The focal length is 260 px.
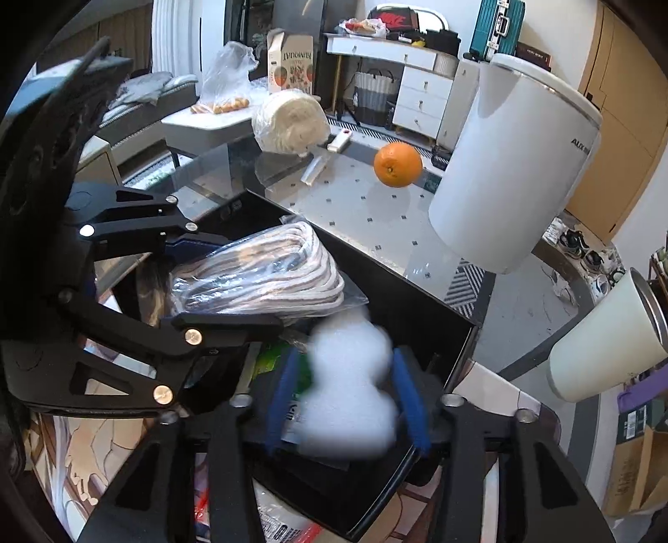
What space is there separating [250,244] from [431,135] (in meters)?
1.845

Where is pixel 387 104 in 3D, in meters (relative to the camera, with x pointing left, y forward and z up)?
(-0.305, 1.523, 1.370)

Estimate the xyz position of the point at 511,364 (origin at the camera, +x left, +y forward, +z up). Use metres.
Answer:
(-0.152, 0.193, -0.069)

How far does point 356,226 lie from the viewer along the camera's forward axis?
271 millimetres

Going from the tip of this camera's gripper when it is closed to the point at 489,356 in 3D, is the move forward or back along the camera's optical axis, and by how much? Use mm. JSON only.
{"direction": "forward", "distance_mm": 66}

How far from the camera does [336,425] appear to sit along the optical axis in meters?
0.091

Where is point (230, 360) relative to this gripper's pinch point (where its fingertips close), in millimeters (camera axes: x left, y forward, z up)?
(69, 7, -5)

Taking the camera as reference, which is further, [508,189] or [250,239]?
[508,189]

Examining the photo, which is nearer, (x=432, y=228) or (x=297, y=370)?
(x=297, y=370)

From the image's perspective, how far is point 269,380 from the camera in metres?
0.093

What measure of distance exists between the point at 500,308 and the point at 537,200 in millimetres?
117

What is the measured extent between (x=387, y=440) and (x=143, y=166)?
1.860 meters

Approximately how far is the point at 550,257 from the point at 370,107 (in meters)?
1.861

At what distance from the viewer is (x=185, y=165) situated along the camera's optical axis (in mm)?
329

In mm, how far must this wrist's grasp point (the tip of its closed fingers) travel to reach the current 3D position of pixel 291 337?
34

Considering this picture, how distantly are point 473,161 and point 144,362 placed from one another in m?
0.288

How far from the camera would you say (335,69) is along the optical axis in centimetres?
155.4

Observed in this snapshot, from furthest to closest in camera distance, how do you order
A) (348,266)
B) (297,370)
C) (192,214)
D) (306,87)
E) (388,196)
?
(306,87), (388,196), (192,214), (348,266), (297,370)

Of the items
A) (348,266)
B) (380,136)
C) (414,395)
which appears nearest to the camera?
(414,395)

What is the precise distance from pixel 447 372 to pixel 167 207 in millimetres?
177

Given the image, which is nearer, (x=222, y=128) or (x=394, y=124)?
(x=222, y=128)

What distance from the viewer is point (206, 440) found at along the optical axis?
0.201 ft

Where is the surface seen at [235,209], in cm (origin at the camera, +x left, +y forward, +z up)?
(7.9, 16.4, 5.7)

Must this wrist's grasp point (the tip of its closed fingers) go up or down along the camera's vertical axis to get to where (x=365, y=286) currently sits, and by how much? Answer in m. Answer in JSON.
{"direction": "up", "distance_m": 0.038}

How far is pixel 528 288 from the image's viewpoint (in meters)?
0.257

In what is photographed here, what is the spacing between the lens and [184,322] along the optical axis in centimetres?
8.9

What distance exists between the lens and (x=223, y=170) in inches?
12.51
